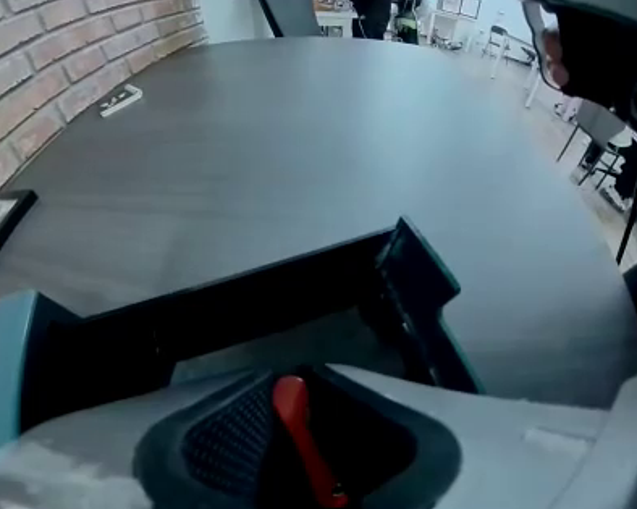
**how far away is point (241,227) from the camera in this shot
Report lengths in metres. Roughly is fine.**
0.16 metres

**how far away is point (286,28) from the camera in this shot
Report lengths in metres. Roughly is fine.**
0.62 metres

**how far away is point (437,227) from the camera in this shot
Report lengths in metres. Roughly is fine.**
0.18 metres

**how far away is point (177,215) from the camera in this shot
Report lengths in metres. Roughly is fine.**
0.17 metres

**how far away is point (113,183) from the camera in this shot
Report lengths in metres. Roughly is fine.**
0.19 metres

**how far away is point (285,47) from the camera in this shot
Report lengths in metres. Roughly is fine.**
0.46 metres

